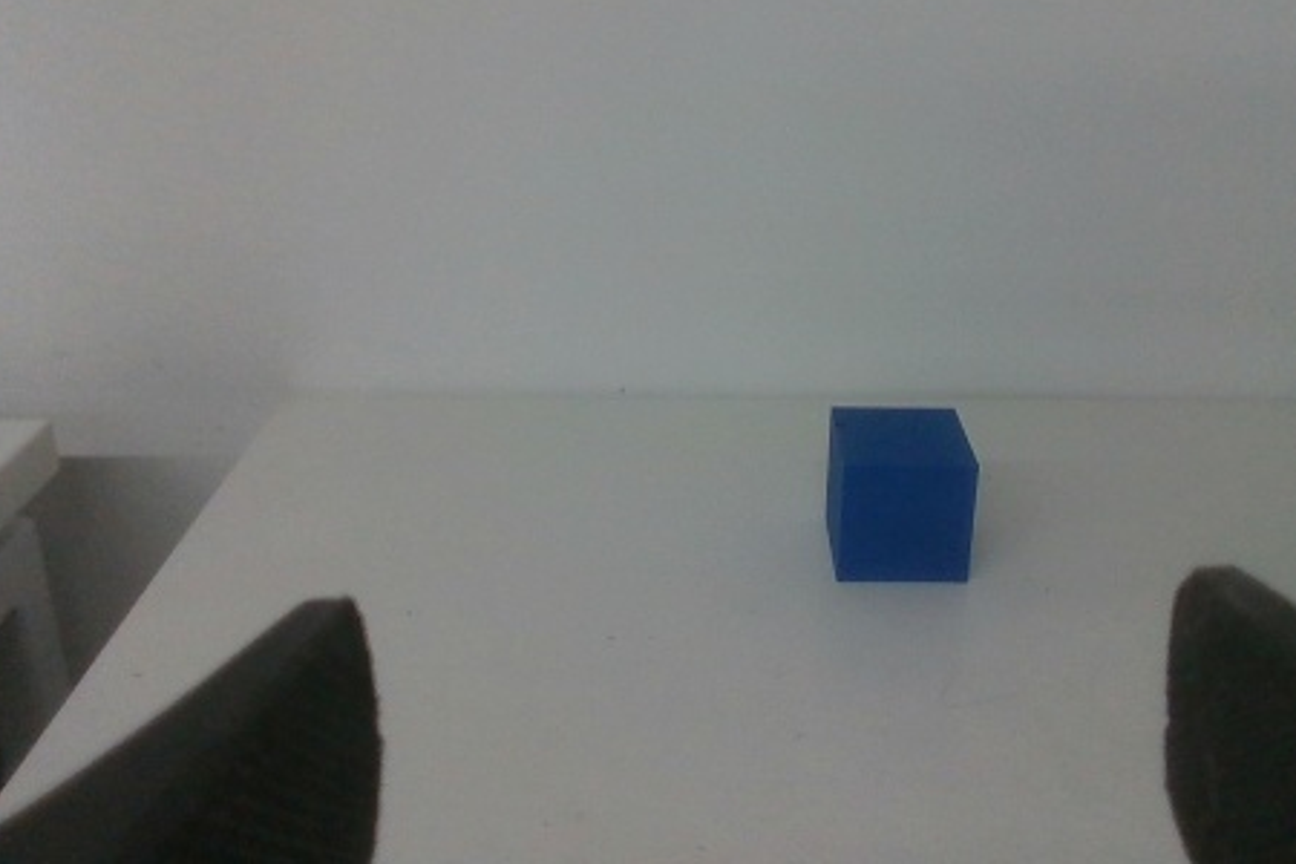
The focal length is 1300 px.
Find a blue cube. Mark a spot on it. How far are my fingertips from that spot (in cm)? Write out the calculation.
Where the fingertips would meet: at (795, 665), depth ≈ 11.9 cm
Blue cube: at (902, 462), depth ≈ 48.2 cm
Ahead = object depth − fingertip depth = 48.2 − 11.9 = 36.3 cm
Right of the fingertips ≈ 5.1 cm
Down from the fingertips ≈ 1.2 cm
Straight-line distance = √(ahead² + right² + down²) = √(36.3² + 5.1² + 1.2²) = 36.7 cm
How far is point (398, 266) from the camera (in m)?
0.637
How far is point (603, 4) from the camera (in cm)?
58.8
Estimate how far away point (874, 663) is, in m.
0.456
